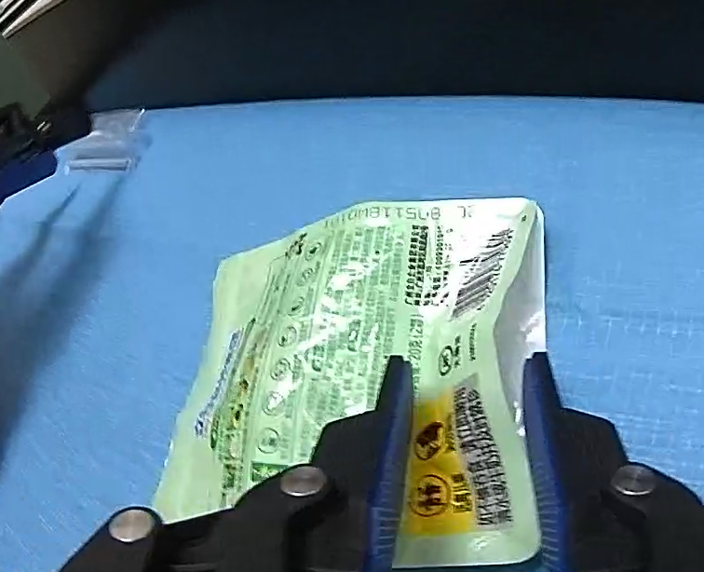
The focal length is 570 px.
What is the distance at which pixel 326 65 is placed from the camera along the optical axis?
0.228m

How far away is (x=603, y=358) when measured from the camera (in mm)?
123

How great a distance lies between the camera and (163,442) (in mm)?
175

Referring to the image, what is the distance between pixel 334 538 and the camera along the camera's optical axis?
0.249ft

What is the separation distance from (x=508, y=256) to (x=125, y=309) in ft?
0.537

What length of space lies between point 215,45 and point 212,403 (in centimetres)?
17.6

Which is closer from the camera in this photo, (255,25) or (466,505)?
(466,505)

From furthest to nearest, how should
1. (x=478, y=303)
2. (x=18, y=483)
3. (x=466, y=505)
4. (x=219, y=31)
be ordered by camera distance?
(x=219, y=31) > (x=18, y=483) > (x=478, y=303) > (x=466, y=505)

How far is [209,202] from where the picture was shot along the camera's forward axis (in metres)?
0.240

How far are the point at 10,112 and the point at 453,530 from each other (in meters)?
0.227

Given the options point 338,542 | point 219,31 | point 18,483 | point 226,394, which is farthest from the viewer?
point 219,31

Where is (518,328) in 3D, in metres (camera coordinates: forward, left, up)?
(0.132, -0.039, -0.010)

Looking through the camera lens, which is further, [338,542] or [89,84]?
[89,84]

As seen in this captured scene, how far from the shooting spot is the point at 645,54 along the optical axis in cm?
14.7

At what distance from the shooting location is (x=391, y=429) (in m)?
0.098

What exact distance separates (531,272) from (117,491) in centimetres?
14.9

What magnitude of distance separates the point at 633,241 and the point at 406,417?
0.253 feet

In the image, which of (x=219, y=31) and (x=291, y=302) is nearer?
(x=291, y=302)

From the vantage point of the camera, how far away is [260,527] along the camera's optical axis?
0.074m

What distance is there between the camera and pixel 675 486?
2.77 inches

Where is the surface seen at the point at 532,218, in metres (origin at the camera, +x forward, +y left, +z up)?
(0.139, -0.045, 0.017)

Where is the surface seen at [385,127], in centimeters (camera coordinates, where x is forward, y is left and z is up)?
(21.2, -1.2, 6.0)

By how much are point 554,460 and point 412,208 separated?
0.091 m
